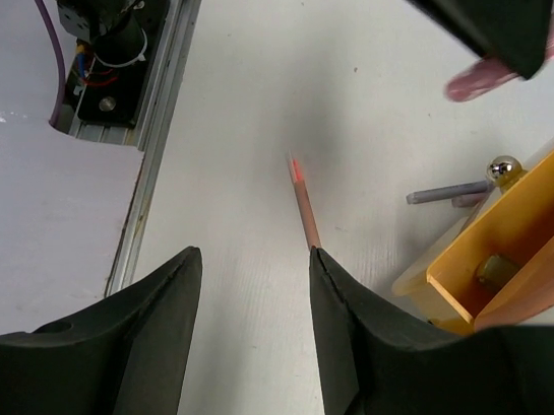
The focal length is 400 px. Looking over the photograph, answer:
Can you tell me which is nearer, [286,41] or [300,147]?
[300,147]

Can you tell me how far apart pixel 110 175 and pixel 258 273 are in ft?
0.664

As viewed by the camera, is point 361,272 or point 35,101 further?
point 35,101

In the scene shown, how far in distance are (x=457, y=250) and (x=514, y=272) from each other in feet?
0.192

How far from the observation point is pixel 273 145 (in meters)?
0.451

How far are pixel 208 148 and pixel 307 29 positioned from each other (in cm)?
20.1

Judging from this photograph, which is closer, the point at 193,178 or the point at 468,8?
the point at 468,8

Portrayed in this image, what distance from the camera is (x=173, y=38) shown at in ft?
1.667

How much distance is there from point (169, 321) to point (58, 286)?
0.366 m

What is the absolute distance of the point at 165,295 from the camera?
9.8 centimetres

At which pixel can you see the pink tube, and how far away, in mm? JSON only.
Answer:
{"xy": [500, 67], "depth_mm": 195}

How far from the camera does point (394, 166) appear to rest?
1.430 feet

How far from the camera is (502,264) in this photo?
28.1cm

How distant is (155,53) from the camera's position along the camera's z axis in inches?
19.47

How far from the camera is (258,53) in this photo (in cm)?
49.4

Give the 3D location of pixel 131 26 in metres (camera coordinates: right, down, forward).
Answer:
(-0.163, -0.203, 0.443)

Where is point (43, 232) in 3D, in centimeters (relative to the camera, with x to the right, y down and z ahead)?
(-25.4, 2.8, 42.5)

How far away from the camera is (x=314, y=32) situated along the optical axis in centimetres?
50.1
